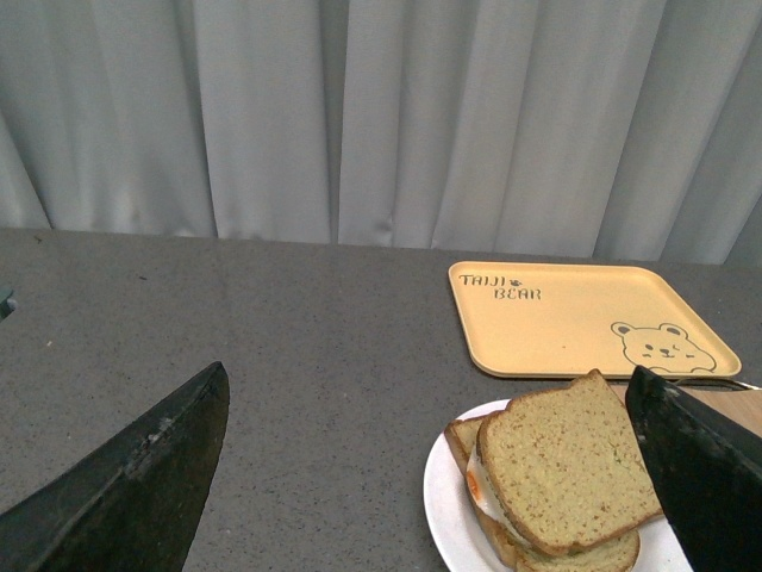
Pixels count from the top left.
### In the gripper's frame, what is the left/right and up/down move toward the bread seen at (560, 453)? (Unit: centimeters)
right 12.2 centimetres, down 20.2 centimetres

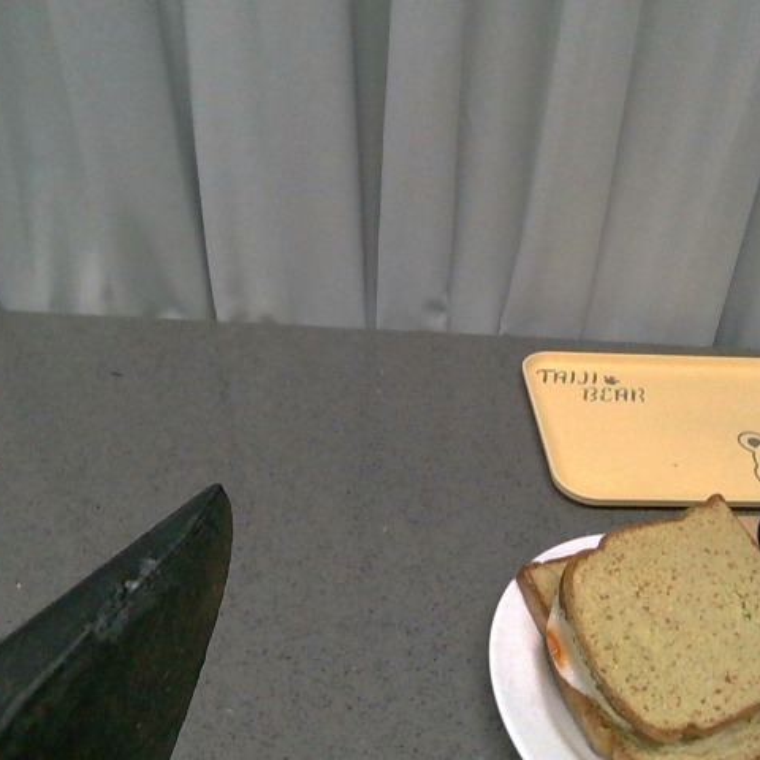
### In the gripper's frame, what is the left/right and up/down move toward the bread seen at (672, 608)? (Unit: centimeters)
right 12.2 centimetres, down 20.6 centimetres

